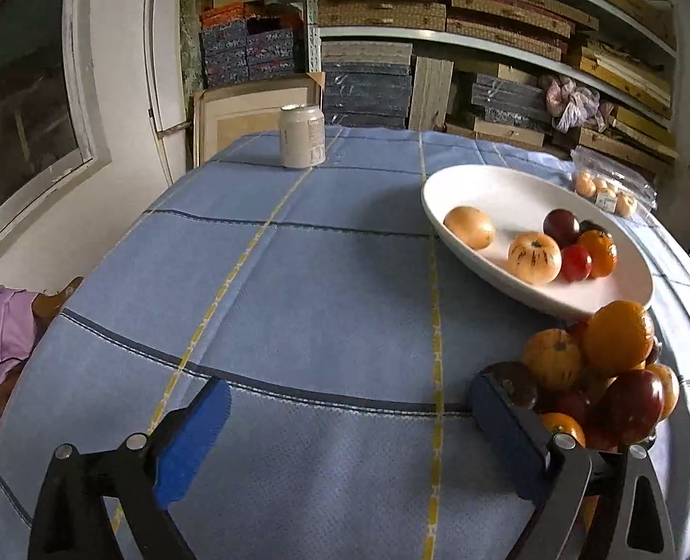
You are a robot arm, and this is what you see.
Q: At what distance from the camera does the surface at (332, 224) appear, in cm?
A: I'd estimate 28.5 centimeters.
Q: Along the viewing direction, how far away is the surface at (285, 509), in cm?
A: 10.8 centimeters or so.
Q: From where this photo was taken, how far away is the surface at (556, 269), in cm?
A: Close to 18.3 centimeters.
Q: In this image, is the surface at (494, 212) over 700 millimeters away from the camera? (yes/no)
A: No
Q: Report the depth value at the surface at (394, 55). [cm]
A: Its depth is about 101.6 centimeters.
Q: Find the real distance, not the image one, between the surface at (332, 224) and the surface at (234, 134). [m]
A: That's roughly 1.226 meters.
